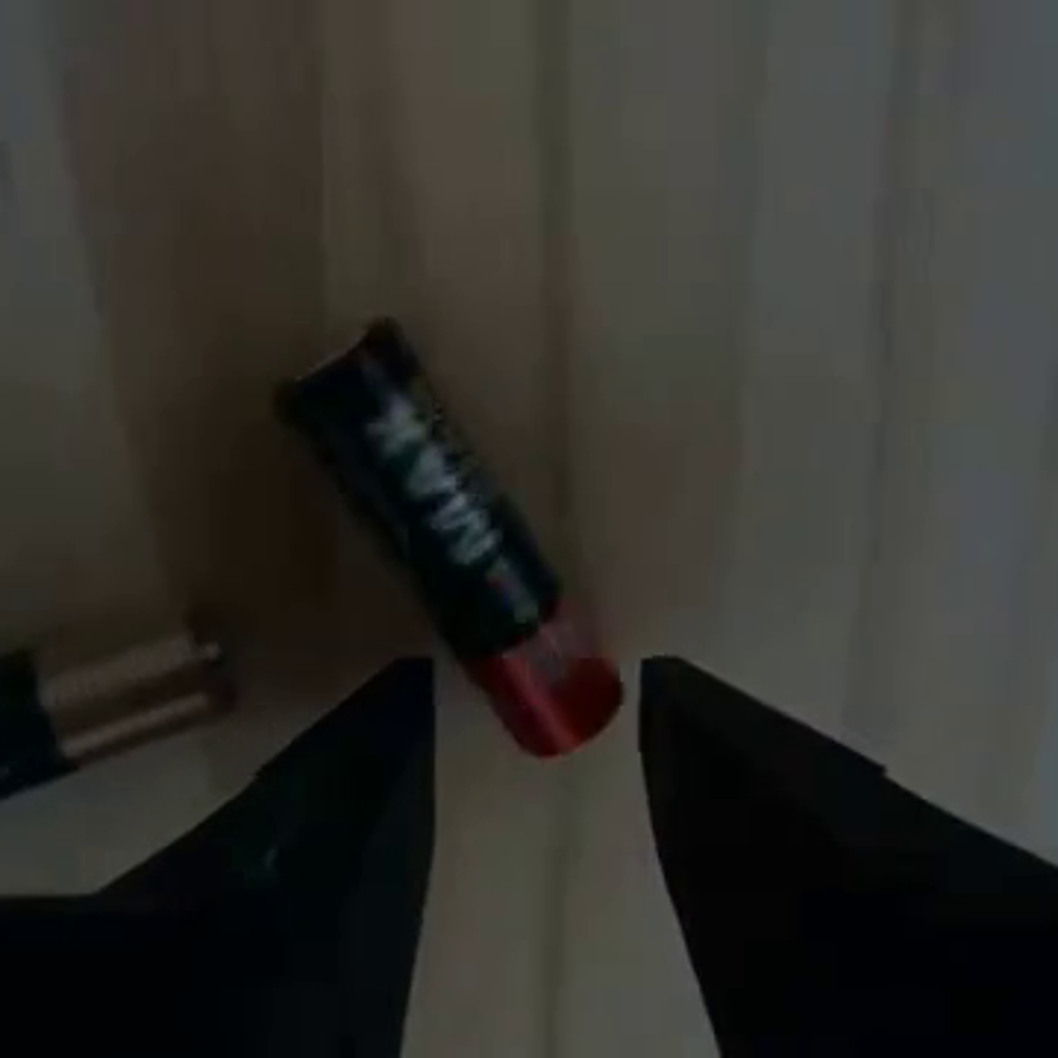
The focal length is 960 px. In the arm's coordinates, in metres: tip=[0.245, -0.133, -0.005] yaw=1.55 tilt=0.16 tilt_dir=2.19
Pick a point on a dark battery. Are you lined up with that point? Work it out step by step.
Dark battery: at (454, 542)
Where the gripper would land: (532, 696)
Error right in the picture ≈ -0.010 m
Error up in the picture ≈ 0.021 m
Picture right, in the arm's axes = (cos(yaw), sin(yaw)) = (cos(1.55), sin(1.55)) = (0.021, 1.000)
Picture up, in the arm's axes = (-sin(yaw), cos(yaw)) = (-1.000, 0.021)
Move = error right · picture right + error up · picture up = -0.010 · (0.021, 1.000) + 0.021 · (-1.000, 0.021) = (-0.021, -0.010) m
Goal = tip + move = (0.245, -0.133) + (-0.021, -0.010) = (0.224, -0.143) m
Length of the move = √((-0.021)² + (-0.010)²) = 0.023 m
Lined up (within 0.02 m)? 0.023 ≥ 0.02, so no
